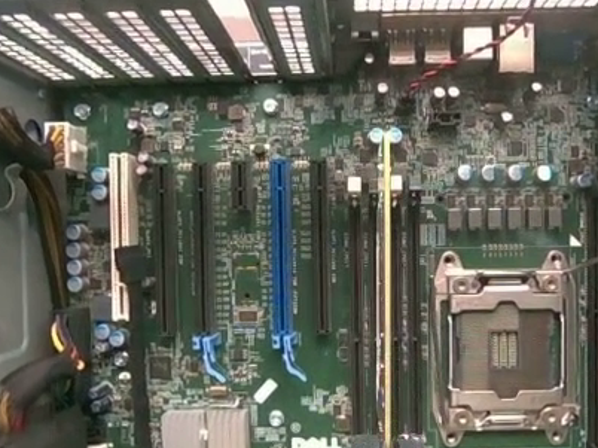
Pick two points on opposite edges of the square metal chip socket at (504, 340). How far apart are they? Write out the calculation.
Physical span ≈ 8.4 cm
Edges: (503, 270), (506, 431)
Span in the image = √((506 − 503)² + (431 − 270)²) = 161 px
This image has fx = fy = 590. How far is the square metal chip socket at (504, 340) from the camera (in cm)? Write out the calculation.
Distance from the camera = focal length × physical span / span in the image = 590 × 8.4 / 161 = 30.8 cm
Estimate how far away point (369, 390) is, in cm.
30.7
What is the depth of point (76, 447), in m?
0.279
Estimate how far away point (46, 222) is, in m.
0.295
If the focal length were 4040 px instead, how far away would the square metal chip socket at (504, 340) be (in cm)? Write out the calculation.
Distance from the camera = focal length × physical span / span in the image = 4040 × 8.4 / 161 = 210.8 cm
